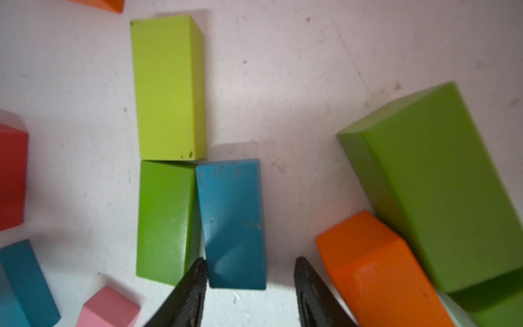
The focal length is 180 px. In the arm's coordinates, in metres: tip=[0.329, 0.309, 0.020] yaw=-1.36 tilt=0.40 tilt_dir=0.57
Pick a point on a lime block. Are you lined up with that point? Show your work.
Lime block: pixel (169, 88)
Going straight down, the gripper lands at: (253, 267)
Gap right in the picture ≈ -0.038 m
Gap up in the picture ≈ 0.083 m
Picture right, in the arm's axes = (cos(yaw), sin(yaw)) = (cos(-1.36), sin(-1.36)) = (0.209, -0.978)
Picture up, in the arm's axes = (-sin(yaw), cos(yaw)) = (0.978, 0.209)
Move = gap right × picture right + gap up × picture up = -0.038 × (0.209, -0.978) + 0.083 × (0.978, 0.209) = (0.073, 0.055) m
Goal = tip + move = (0.329, 0.309) + (0.073, 0.055) = (0.402, 0.364) m
Distance to move = √(0.073² + 0.055²) = 0.091 m
Lined up (within 0.02 m)? 0.091 ≥ 0.02, so no
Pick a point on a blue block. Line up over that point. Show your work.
Blue block: pixel (232, 223)
Going straight down, the gripper lands at: (253, 267)
Gap right in the picture ≈ -0.009 m
Gap up in the picture ≈ 0.023 m
Picture right, in the arm's axes = (cos(yaw), sin(yaw)) = (cos(-1.36), sin(-1.36)) = (0.209, -0.978)
Picture up, in the arm's axes = (-sin(yaw), cos(yaw)) = (0.978, 0.209)
Move = gap right × picture right + gap up × picture up = -0.009 × (0.209, -0.978) + 0.023 × (0.978, 0.209) = (0.021, 0.014) m
Goal = tip + move = (0.329, 0.309) + (0.021, 0.014) = (0.350, 0.323) m
Distance to move = √(0.021² + 0.014²) = 0.025 m
Lined up before the move (within 0.02 m)? 0.025 ≥ 0.02, so no
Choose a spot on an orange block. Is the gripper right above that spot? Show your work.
Orange block: pixel (376, 269)
Going straight down, the gripper lands at: (253, 267)
Gap right in the picture ≈ 0.048 m
Gap up in the picture ≈ 0.018 m
Picture right, in the arm's axes = (cos(yaw), sin(yaw)) = (cos(-1.36), sin(-1.36)) = (0.209, -0.978)
Picture up, in the arm's axes = (-sin(yaw), cos(yaw)) = (0.978, 0.209)
Move = gap right × picture right + gap up × picture up = 0.048 × (0.209, -0.978) + 0.018 × (0.978, 0.209) = (0.028, -0.043) m
Goal = tip + move = (0.329, 0.309) + (0.028, -0.043) = (0.357, 0.266) m
Distance to move = √(0.028² + (-0.043)²) = 0.051 m
Lined up (within 0.02 m)? 0.051 ≥ 0.02, so no
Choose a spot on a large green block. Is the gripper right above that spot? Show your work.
Large green block: pixel (441, 184)
Going straight down, the gripper lands at: (253, 267)
Gap right in the picture ≈ 0.065 m
Gap up in the picture ≈ 0.047 m
Picture right, in the arm's axes = (cos(yaw), sin(yaw)) = (cos(-1.36), sin(-1.36)) = (0.209, -0.978)
Picture up, in the arm's axes = (-sin(yaw), cos(yaw)) = (0.978, 0.209)
Move = gap right × picture right + gap up × picture up = 0.065 × (0.209, -0.978) + 0.047 × (0.978, 0.209) = (0.060, -0.054) m
Goal = tip + move = (0.329, 0.309) + (0.060, -0.054) = (0.389, 0.255) m
Distance to move = √(0.060² + (-0.054)²) = 0.081 m
Lined up (within 0.02 m)? 0.081 ≥ 0.02, so no
